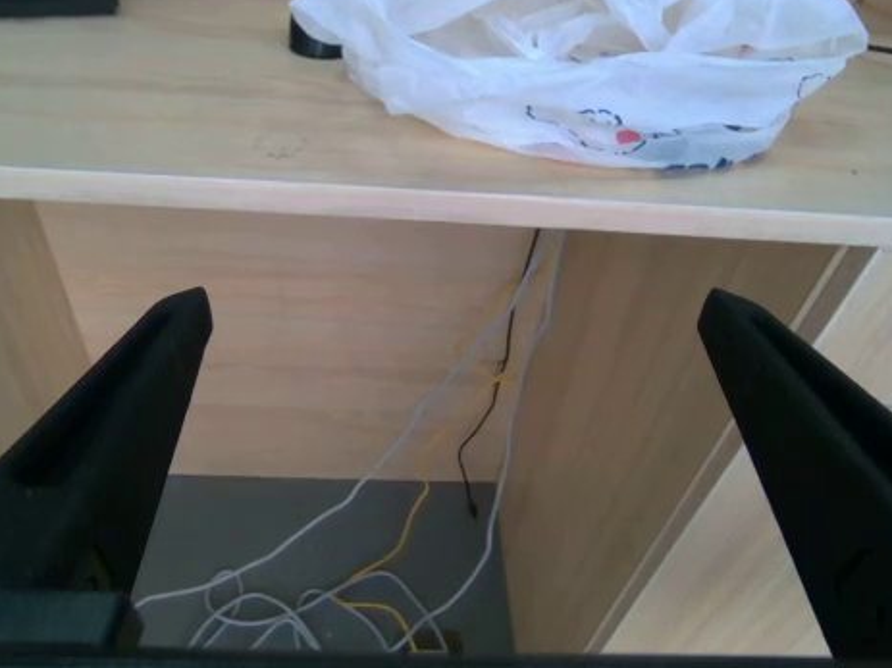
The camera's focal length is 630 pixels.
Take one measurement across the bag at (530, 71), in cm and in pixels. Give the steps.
Real span ≈ 30.4 cm
Edges: (351, 71), (839, 71)
Span in the image = 839 - 351 = 488 px
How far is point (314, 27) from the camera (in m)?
0.351
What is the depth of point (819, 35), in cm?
39.8
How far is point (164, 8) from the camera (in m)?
0.489
